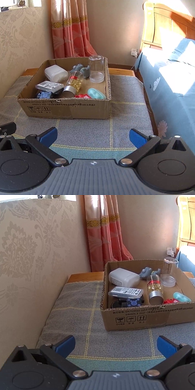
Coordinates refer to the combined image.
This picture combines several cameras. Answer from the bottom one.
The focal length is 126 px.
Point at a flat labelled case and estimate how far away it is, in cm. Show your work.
Location: (126, 291)
Edges: (109, 291), (142, 294)
Size in the image = √((142 − 109)² + (294 − 291)²) = 33 px
Physical size ≈ 8.8 cm
Depth = focal length × physical size / size in the image = 126 × 8.8 / 33 = 33.6 cm
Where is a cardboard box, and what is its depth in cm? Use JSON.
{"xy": [151, 318], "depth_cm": 27.7}
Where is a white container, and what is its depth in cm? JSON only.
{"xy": [123, 277], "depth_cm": 37.2}
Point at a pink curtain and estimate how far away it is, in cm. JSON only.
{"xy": [107, 235], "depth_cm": 77.8}
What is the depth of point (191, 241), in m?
1.054
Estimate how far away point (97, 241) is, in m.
0.794
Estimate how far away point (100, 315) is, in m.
0.352
